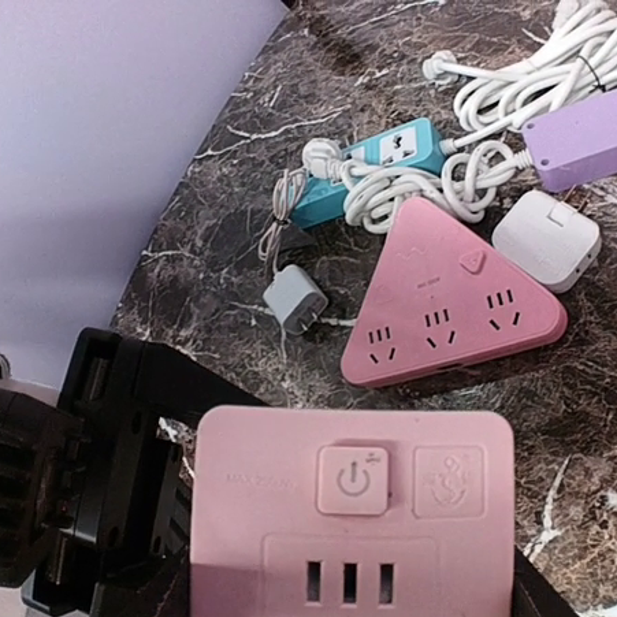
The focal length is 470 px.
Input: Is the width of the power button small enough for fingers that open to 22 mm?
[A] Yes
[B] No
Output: [A]
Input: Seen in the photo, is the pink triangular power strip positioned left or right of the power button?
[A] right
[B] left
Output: [A]
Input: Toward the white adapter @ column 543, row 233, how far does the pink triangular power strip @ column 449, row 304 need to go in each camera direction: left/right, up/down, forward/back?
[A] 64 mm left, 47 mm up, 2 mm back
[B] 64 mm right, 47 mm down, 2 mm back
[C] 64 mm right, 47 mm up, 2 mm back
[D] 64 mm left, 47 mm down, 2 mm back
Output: [C]
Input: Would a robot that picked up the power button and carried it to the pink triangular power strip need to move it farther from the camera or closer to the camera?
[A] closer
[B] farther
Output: [B]
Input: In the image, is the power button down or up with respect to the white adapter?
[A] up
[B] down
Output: [B]
